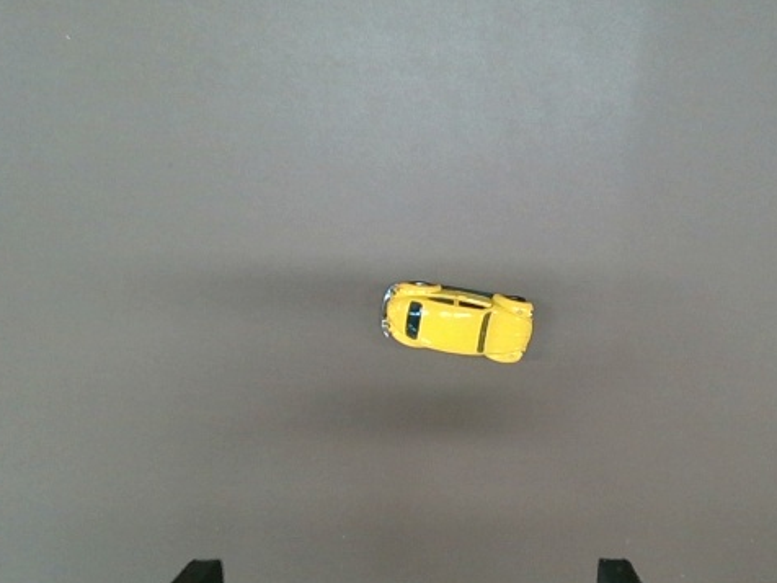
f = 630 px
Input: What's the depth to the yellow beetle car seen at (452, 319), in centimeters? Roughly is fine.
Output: 44 cm
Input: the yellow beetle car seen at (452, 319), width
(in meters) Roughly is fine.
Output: 0.05 m
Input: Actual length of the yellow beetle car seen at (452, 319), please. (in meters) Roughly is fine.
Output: 0.11 m
